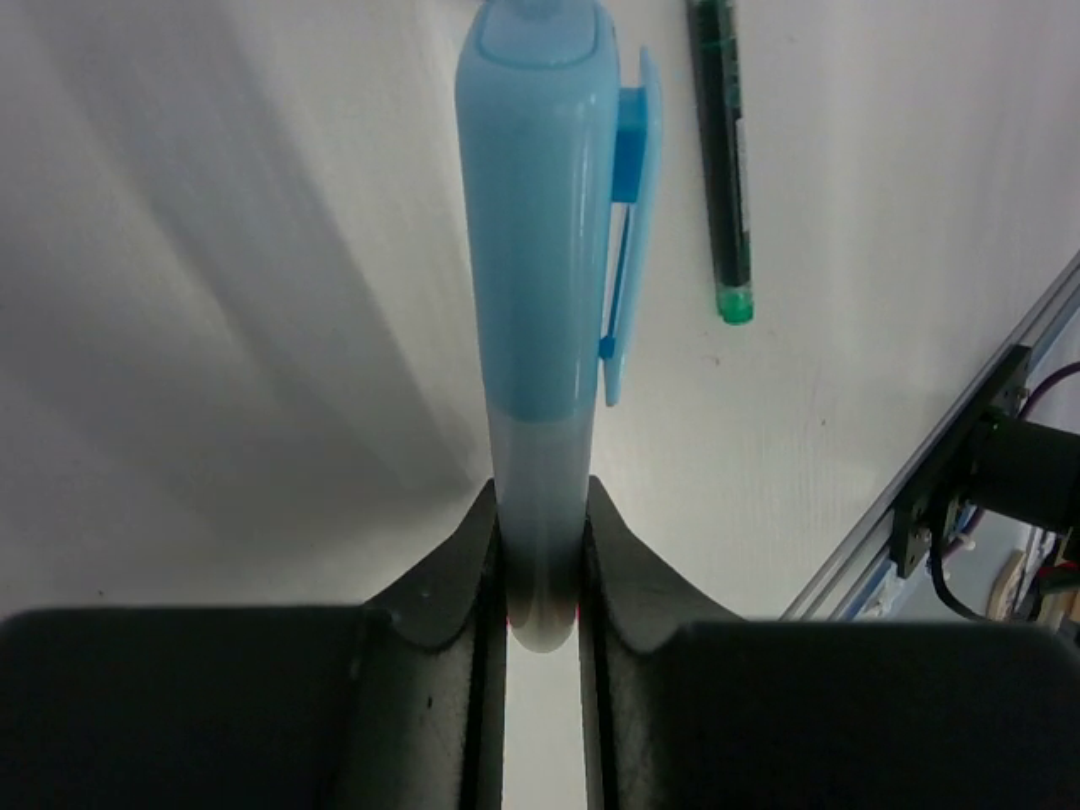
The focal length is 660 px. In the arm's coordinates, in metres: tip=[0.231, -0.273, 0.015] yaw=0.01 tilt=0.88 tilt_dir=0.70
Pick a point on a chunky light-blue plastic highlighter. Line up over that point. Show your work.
Chunky light-blue plastic highlighter: pixel (535, 253)
Where the gripper would land: (505, 471)
Offset right in the image ≈ -0.046 m, ignoring height (the point only appears right of the landing spot because of the viewpoint)
Offset up in the image ≈ 0.062 m
Image right, in the arm's axes = (cos(yaw), sin(yaw)) = (cos(0.01), sin(0.01)) = (1.000, 0.010)
Image up, in the arm's axes = (-sin(yaw), cos(yaw)) = (-0.010, 1.000)
Move = offset right × image right + offset up × image up = -0.046 × (1.000, 0.010) + 0.062 × (-0.010, 1.000) = (-0.047, 0.062) m
New position = tip + move = (0.231, -0.273) + (-0.047, 0.062) = (0.184, -0.211) m
Length of the move = √((-0.047)² + 0.062²) = 0.078 m
Lined up to begin with (within 0.02 m)? 0.078 ≥ 0.02, so no
